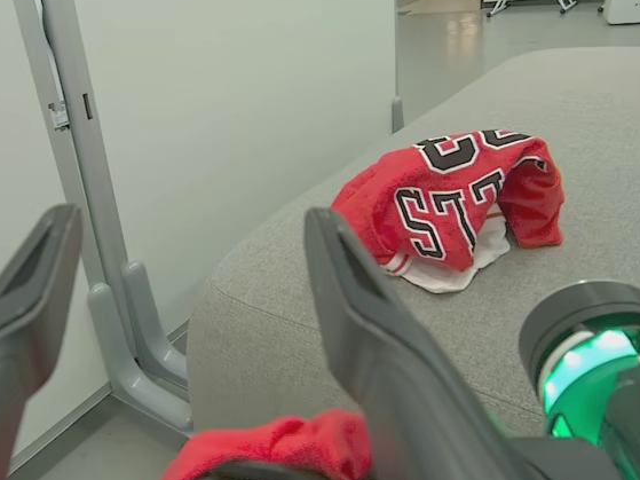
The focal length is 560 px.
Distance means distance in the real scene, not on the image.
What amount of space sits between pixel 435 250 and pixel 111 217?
1.520ft

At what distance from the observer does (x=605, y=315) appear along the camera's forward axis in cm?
17.3

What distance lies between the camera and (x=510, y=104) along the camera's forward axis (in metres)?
0.915

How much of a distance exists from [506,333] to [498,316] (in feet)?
0.054

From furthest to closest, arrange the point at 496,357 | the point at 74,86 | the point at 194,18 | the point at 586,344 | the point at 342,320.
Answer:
the point at 194,18, the point at 74,86, the point at 496,357, the point at 586,344, the point at 342,320

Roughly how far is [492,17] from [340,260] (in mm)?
4330

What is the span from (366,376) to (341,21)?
47.65 inches

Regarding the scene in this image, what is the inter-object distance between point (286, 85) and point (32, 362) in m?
1.042

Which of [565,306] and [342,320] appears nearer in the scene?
[342,320]

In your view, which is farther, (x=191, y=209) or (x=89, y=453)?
(x=191, y=209)

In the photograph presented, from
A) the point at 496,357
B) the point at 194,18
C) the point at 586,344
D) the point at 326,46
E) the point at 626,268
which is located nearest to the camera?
the point at 586,344

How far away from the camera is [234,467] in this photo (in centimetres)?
11.1

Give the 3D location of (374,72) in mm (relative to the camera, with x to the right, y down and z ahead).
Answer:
(128, -396, 1374)

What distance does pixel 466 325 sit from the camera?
47.6 cm

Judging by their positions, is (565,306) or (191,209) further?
(191,209)

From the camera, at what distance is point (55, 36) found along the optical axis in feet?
2.049

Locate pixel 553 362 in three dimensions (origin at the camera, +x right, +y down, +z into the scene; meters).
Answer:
(0.062, 0.033, 0.175)

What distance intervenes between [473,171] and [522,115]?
1.347ft

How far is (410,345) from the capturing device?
0.083m

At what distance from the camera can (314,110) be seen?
3.854ft

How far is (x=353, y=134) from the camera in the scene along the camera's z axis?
1338mm

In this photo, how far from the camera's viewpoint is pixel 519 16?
3898 mm

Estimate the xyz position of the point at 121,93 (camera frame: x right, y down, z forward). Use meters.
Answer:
(-0.267, -0.202, 0.728)
